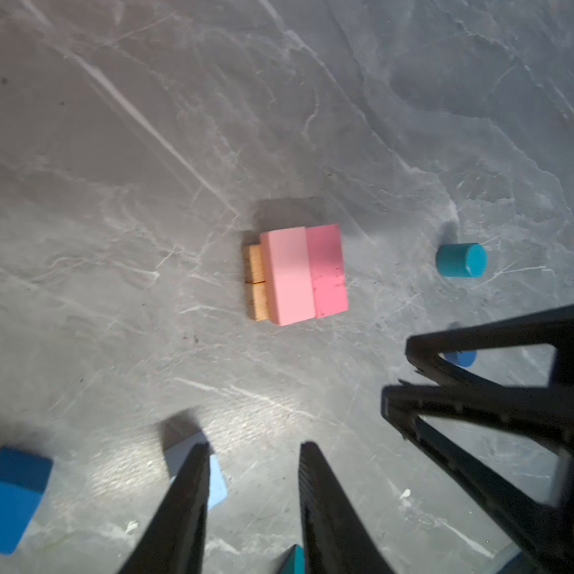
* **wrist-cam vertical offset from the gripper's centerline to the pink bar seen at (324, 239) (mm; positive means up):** 3
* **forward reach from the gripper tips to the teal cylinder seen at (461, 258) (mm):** 209
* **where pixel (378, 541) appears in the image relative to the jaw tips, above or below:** below
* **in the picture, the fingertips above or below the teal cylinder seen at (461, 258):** below
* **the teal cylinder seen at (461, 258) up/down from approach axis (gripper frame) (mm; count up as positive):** -34
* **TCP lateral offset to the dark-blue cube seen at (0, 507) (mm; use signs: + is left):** 122
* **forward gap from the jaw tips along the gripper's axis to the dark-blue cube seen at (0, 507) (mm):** 36
